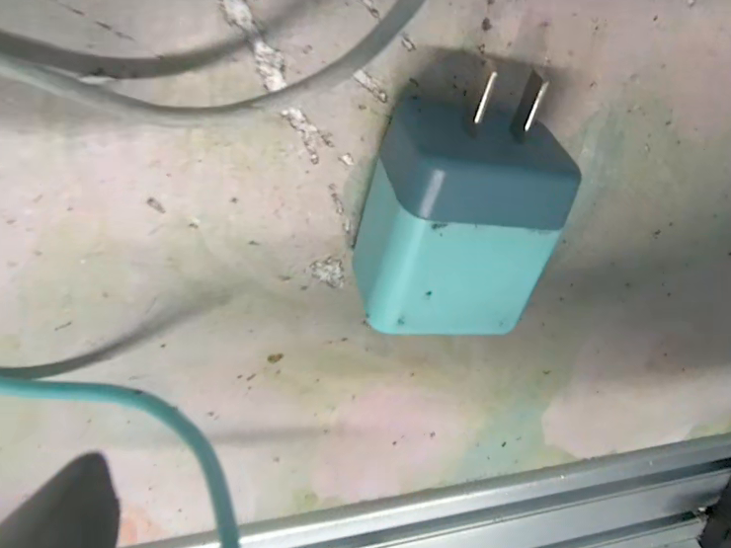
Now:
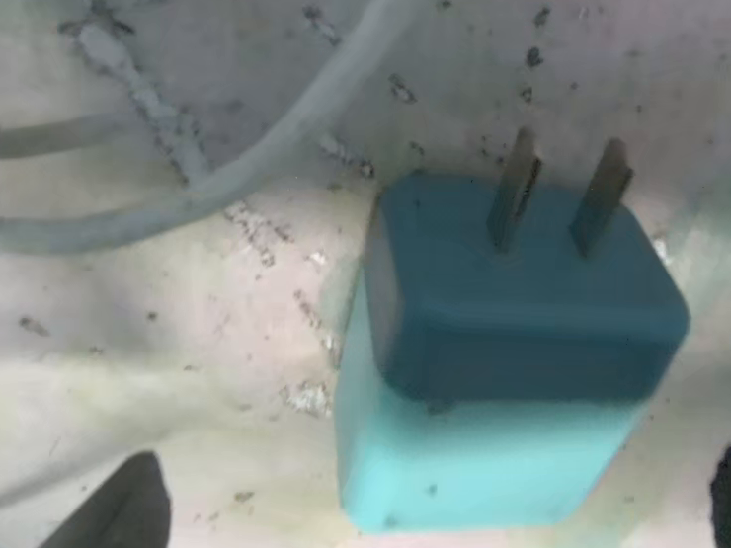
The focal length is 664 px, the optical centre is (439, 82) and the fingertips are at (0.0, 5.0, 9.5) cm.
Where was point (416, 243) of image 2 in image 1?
[419, 128]
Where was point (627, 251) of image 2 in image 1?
[543, 145]
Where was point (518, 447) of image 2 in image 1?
[481, 256]
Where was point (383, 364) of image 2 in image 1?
[401, 196]
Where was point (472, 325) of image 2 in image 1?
[457, 169]
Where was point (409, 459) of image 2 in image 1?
[416, 264]
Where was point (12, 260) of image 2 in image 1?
[153, 152]
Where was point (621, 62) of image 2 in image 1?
[537, 29]
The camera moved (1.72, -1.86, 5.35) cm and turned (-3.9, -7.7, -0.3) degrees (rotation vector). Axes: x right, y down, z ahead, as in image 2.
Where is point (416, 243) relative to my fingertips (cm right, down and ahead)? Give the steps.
Match in image 1: (419, 128)
Lens distortion: small
With the camera's turn undone = (419, 128) rotated by (3.9, 7.7, 0.3) degrees = (508, 83)
Parallax in y = 83 − 243 = -160 px
Pixels from centre = 83 − 82 = 1 px
Depth = (focal length × move down − pixels from centre × move ahead) ÷ parallax = (664 × (-1.86) − 1 × 5.35) ÷ (-160) = (-1235.04 − 5.35) ÷ (-160) = -1240.39 ÷ (-160) = 7.8 cm
Right of the camera = (x − centre x) × depth ÷ focal length = (416 − 439) × 7.8 ÷ 664 = -0.3 cm
Down from the camera = (y − centre y) × depth ÷ focal length = (243 − 82) × 7.8 ÷ 664 = 1.9 cm
Offset = (right, down, depth) − fingertips = (-0.3, 1.9, 7.8) − (0.0, 5.0, 9.5) = (-0.3, -3.1, -1.7) cm
Between the fingers? no
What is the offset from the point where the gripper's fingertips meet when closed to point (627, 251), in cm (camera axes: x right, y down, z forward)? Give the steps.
Match in image 1: (543, 145)
Lens distortion: small
With the camera's turn undone = (543, 145) rotated by (3.9, 7.7, 0.3) degrees = (636, 102)
Parallax in y = 102 − 251 = -149 px
Pixels from centre = 102 − 82 = 20 px
Depth = (focal length × move down − pixels from centre × move ahead) ÷ parallax = (664 × (-1.86) − 20 × 5.35) ÷ (-149) = (-1235.04 − 107) ÷ (-149) = -1342.04 ÷ (-149) = 9.0 cm
Right of the camera ≈ 2.6 cm
Down from the camera ≈ 2.1 cm
Offset = (right, down, depth) − fingertips = (2.6, 2.1, 9.0) − (0.0, 5.0, 9.5) = (2.6, -2.9, -0.5) cm
Between the fingers? no
